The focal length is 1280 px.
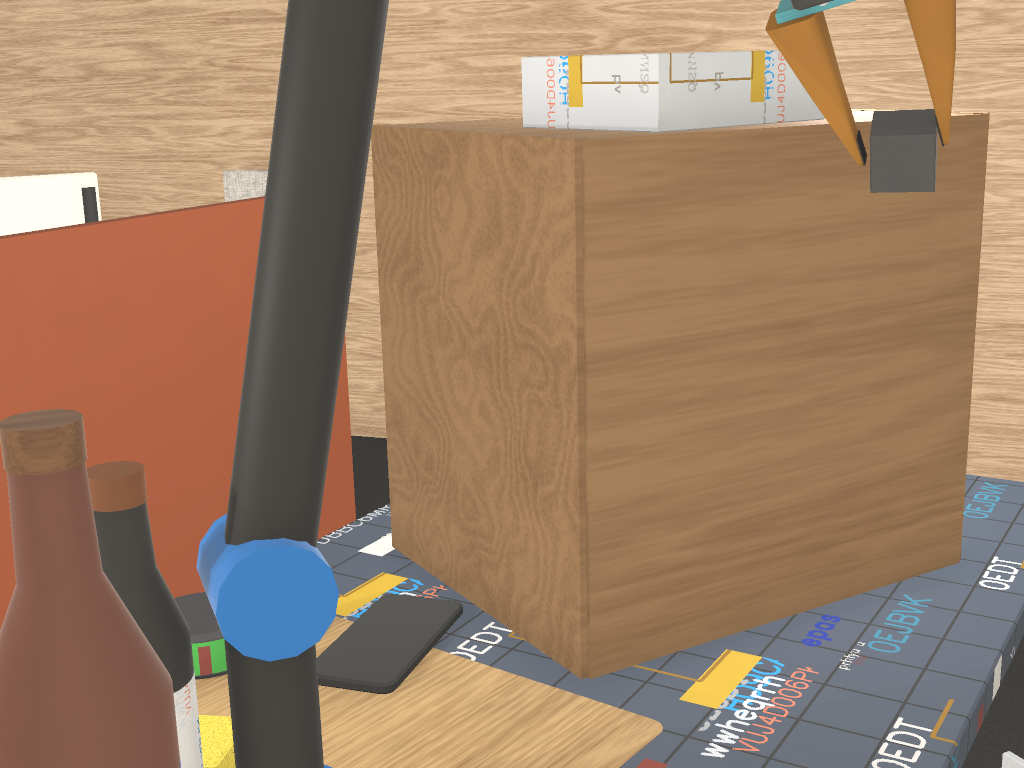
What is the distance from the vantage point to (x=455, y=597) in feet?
3.447

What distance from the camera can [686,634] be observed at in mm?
946

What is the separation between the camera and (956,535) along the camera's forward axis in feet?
3.562

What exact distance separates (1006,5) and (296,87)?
2.698m

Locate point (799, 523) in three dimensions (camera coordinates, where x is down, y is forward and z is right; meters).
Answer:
(0.108, 0.984, 0.222)

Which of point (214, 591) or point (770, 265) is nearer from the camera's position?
point (214, 591)

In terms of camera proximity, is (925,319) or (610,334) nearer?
(610,334)

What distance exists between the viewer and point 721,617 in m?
0.961

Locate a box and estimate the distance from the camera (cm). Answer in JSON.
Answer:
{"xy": [662, 91], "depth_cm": 86.2}

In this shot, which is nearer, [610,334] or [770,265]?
[610,334]

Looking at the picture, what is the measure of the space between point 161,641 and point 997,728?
1.737m

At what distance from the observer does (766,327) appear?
926 millimetres

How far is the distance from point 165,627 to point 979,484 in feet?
2.983

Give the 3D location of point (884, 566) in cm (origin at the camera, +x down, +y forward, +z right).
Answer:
(15.0, 104.6, 30.5)

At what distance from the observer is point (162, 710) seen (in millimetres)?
501

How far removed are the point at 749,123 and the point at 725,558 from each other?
1.051 ft

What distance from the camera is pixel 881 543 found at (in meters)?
1.038

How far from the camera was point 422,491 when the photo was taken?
3.578 ft
